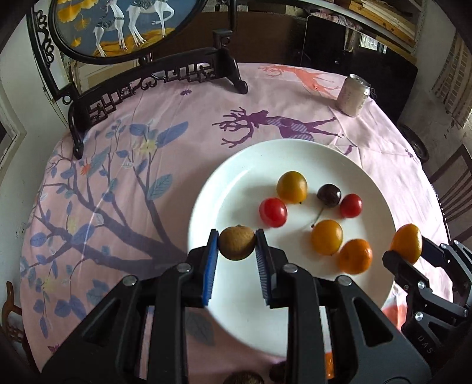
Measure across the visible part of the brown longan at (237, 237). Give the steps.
Real size ≈ 2.3 cm
Edge pixels: (237, 225), (237, 260)
Size in the image = 260 - 225 = 35 px
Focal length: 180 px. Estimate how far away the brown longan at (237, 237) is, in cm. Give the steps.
Depth = focal length × real size / size in the image = 180 × 2.3 / 35 = 11.8 cm
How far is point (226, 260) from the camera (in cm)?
17.3
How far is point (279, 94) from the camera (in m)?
0.351
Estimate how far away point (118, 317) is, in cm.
4.1
